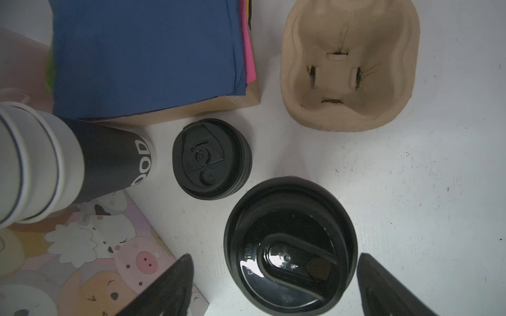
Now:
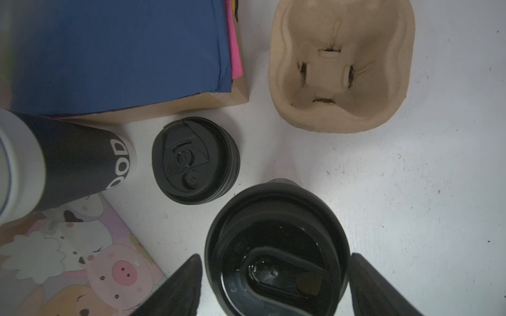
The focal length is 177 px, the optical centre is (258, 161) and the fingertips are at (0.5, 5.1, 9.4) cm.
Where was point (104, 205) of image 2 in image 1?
[127, 201]
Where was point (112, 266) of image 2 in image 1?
[136, 256]
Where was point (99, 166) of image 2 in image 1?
[125, 165]
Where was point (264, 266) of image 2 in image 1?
[278, 251]
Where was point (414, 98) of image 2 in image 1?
[421, 97]
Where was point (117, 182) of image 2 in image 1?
[140, 179]
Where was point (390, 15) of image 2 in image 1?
[395, 19]
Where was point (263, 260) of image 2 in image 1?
[277, 246]
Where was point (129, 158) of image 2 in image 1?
[151, 157]
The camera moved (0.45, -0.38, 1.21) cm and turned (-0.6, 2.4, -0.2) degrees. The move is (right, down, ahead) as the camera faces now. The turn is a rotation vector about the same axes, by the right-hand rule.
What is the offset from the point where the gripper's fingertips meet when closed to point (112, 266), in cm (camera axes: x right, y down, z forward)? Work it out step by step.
Same point in image 1: (136, 256)
Lens distortion: small
Without the rotation = (136, 256) rotated by (0.6, -2.4, 0.2) degrees = (125, 256)
Parallax in x = 125 - 112 = 13 px
Pixels from centre = 125 - 258 = -133 px
Depth = (focal length * move right - pixels from centre * move ahead) / parallax = (177 * 0.45 - (-133) * 1.21) / 13 = (79.65 - (-160.93)) / 13 = 240.58 / 13 = 18.5 cm
Right of the camera ≈ -15.4 cm
Down from the camera ≈ 10.3 cm
Offset = (right, down, depth) - fingertips = (-15.4, 10.3, 18.5) - (0.5, 5.1, 9.4) = (-15.9, 5.2, 9.1) cm
Between the fingers? no
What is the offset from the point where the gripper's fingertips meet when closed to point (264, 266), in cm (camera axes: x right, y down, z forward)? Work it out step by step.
Same point in image 1: (278, 251)
Lens distortion: small
Without the rotation = (278, 251) rotated by (0.6, -2.4, 0.2) degrees = (270, 248)
Parallax in y = 248 - 266 = -18 px
Pixels from centre = 248 - 161 = 87 px
Depth = (focal length * move down - pixels from centre * move ahead) / parallax = (177 * (-0.38) - 87 * 1.21) / (-18) = (-67.26 - 105.27) / (-18) = -172.53 / (-18) = 9.6 cm
Right of the camera ≈ 0.3 cm
Down from the camera ≈ 5.3 cm
Offset = (right, down, depth) - fingertips = (0.3, 5.3, 9.6) - (0.5, 5.1, 9.4) = (-0.2, 0.2, 0.2) cm
Between the fingers? yes
